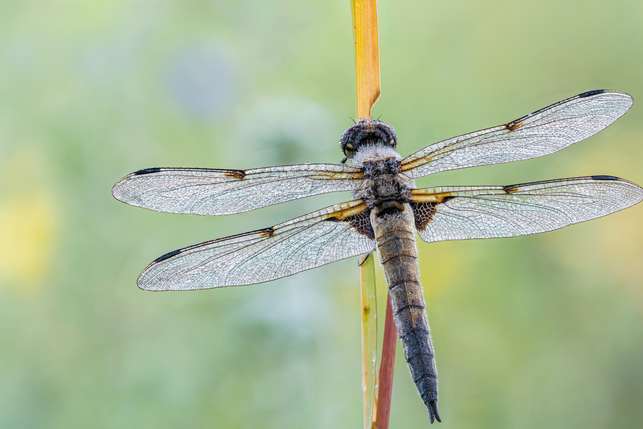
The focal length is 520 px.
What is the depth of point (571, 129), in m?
0.075
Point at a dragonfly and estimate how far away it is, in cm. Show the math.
Position in the image: (384, 211)
Endpoints: (142, 271), (636, 184)
Apparent size = sqrt((636 - 142)**2 + (271 - 184)**2) = 502 px
Physical size ~ 7.1 cm
Depth = focal length * physical size / apparent size = 520 * 7.1 / 502 = 7.4 cm
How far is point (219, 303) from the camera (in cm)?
10.9
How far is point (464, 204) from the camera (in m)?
0.075
